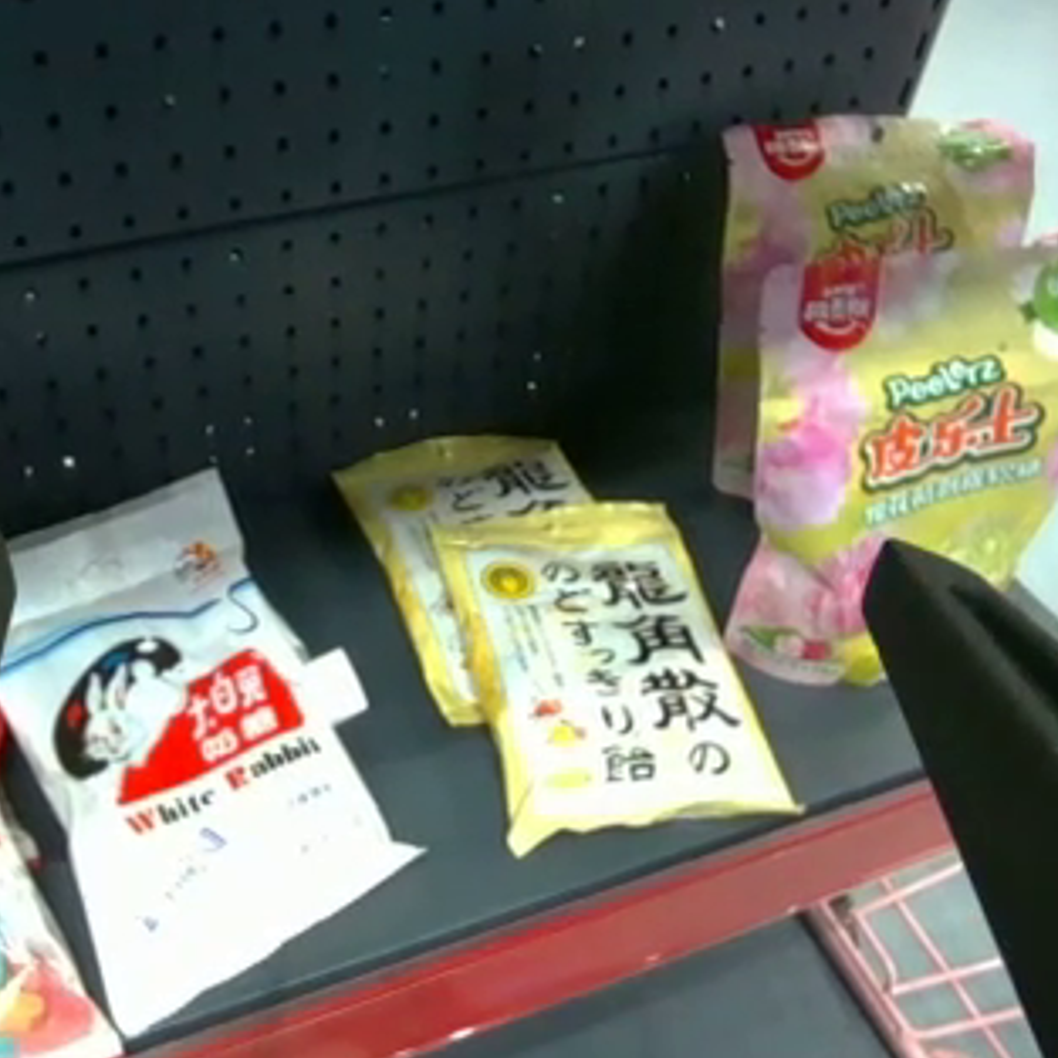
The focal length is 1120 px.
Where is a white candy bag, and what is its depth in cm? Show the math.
Position in the image: (197, 772)
Opposite edges: (51, 529), (273, 951)
Size in the image = √((273 − 51)² + (951 − 529)²) = 477 px
Actual size ≈ 21.5 cm
Distance = focal length × actual size ÷ size in the image = 1120 × 21.5 ÷ 477 = 50.5 cm
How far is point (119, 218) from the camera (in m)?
0.498
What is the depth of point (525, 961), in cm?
47.4
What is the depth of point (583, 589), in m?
0.557
